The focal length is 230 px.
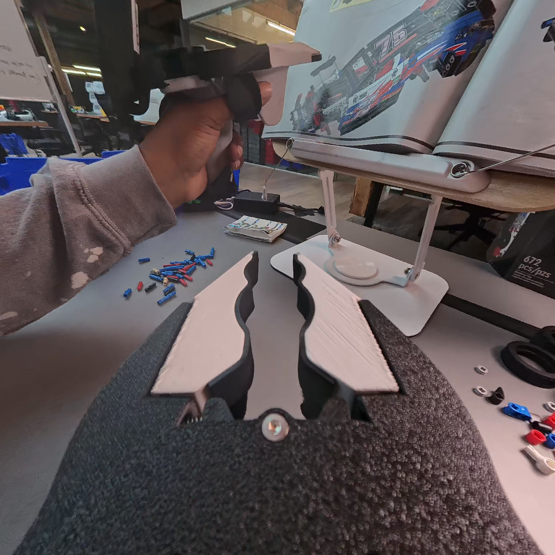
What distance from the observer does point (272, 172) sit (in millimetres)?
4533

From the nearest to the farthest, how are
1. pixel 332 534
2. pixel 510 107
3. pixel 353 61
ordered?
1. pixel 332 534
2. pixel 510 107
3. pixel 353 61

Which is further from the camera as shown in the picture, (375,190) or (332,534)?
(375,190)

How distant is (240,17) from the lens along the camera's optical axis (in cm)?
415.3

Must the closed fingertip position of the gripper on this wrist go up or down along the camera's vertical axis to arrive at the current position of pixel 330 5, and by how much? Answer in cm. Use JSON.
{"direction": "up", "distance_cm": 29.6}

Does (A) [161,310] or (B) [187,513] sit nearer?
(B) [187,513]

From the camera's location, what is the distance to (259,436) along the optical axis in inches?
1.98

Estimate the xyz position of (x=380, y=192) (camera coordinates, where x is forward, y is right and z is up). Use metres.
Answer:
(1.828, 0.809, 0.671)

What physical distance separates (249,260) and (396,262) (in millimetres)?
327

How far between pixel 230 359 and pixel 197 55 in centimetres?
22.6

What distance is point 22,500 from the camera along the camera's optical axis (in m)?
0.14

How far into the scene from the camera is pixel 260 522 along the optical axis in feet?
0.13

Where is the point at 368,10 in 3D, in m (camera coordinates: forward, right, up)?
(0.231, 0.090, 0.264)

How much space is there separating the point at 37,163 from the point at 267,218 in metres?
0.49

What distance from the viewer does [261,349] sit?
232 millimetres

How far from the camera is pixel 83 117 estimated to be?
4.21m

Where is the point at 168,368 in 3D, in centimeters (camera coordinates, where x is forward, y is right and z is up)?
(6.8, -3.2, -2.7)

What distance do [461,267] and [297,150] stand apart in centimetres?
32.4

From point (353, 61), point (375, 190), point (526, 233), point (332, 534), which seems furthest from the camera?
point (375, 190)

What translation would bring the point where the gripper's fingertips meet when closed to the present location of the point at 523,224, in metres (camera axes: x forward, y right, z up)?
(0.181, 0.352, 0.062)

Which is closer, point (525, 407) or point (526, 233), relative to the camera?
point (525, 407)

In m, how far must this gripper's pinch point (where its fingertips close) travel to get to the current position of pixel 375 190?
1.95

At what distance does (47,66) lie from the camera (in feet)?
5.30

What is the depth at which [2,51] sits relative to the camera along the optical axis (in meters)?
1.47

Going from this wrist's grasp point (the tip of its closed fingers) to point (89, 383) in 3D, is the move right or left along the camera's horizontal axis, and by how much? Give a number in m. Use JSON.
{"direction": "left", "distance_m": 0.159}

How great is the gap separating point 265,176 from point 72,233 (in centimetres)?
437.6

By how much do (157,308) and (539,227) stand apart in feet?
1.64
